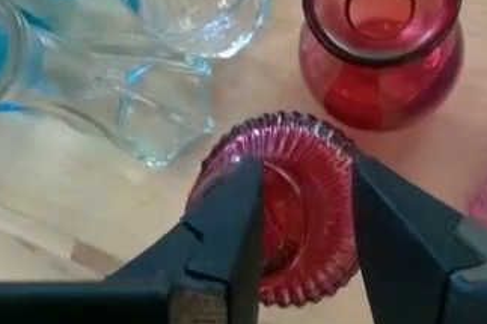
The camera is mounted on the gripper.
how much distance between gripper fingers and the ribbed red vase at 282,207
0.9 cm
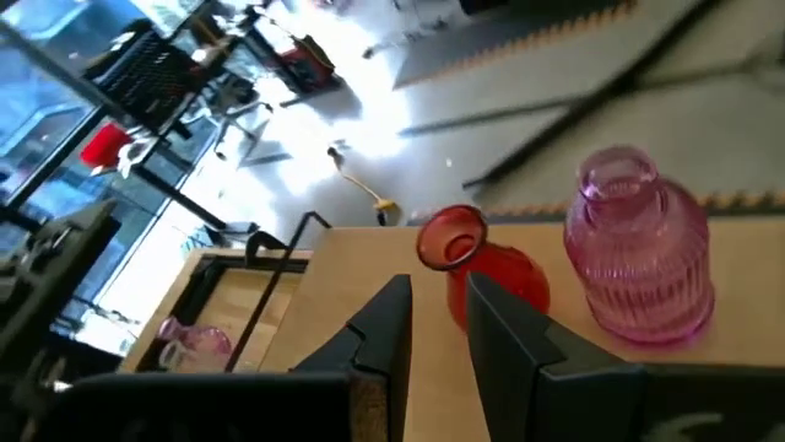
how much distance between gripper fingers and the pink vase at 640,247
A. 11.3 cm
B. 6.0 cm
A.
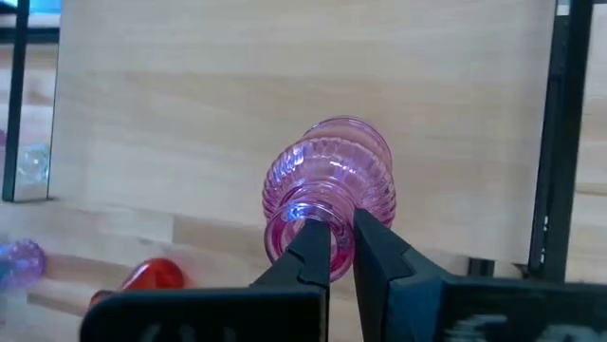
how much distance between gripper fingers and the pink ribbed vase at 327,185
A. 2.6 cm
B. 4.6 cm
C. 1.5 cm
C.
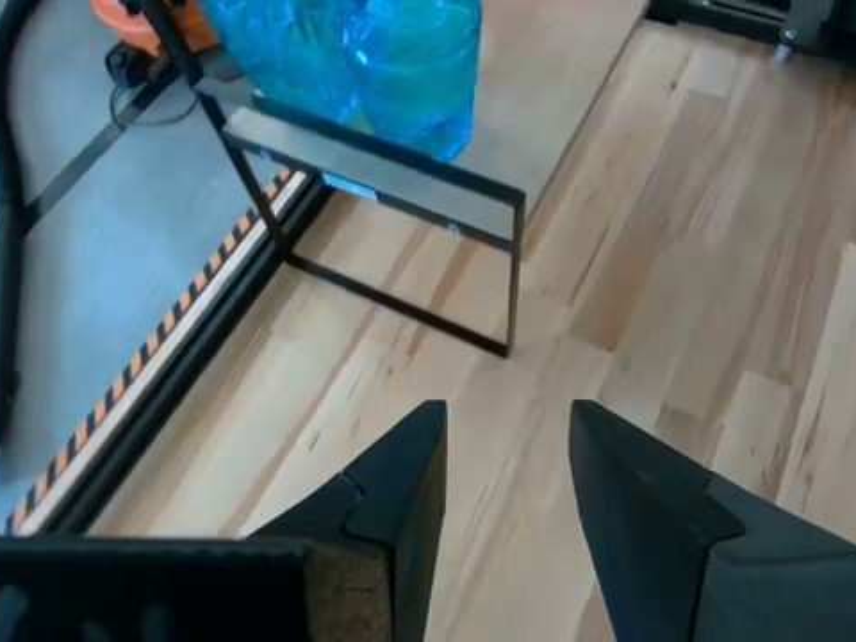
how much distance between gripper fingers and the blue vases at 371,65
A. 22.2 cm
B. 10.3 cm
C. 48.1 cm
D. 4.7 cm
A.
